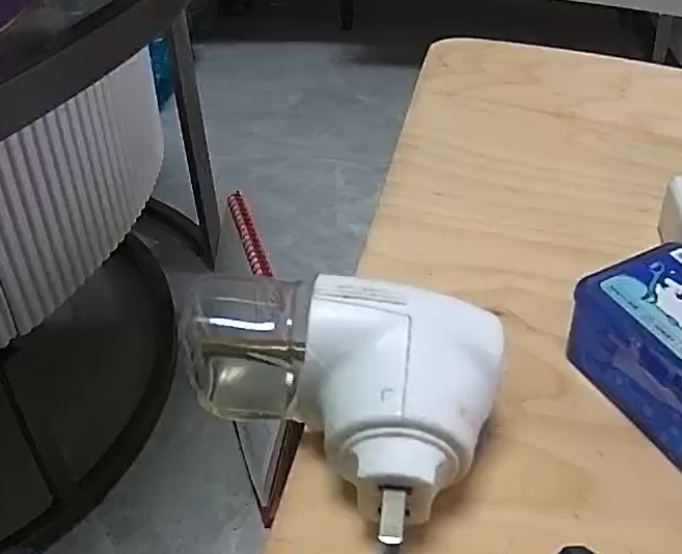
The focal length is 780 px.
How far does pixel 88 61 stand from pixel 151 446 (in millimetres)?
432

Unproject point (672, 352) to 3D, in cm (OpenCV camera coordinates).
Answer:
(10.5, 2.1, 22.8)

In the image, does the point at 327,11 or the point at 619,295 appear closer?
the point at 619,295

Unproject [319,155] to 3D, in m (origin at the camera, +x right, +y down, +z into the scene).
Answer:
(-0.032, -0.183, 1.154)

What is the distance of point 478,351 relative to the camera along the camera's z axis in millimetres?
217

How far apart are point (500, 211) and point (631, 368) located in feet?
0.399

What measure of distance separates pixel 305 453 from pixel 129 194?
1.312ft

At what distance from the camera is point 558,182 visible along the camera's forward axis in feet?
1.211

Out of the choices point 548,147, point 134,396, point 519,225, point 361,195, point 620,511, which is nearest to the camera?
point 620,511

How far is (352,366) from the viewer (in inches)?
8.32

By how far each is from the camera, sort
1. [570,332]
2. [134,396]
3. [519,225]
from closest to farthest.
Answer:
[570,332], [519,225], [134,396]

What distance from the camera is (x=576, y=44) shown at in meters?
1.473

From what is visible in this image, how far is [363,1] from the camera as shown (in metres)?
1.640

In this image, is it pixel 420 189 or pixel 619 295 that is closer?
pixel 619 295

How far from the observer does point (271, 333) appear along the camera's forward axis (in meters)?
0.217

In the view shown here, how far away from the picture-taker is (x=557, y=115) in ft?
1.398

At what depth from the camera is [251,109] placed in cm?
127.7

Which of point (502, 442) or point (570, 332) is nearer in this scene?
point (502, 442)

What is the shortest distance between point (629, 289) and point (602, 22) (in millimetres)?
1510

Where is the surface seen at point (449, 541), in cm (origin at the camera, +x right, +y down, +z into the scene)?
(3.2, 7.6, 21.6)

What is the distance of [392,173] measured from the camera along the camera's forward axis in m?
0.374

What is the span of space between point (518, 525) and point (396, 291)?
79mm

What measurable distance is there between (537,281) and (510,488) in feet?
0.343
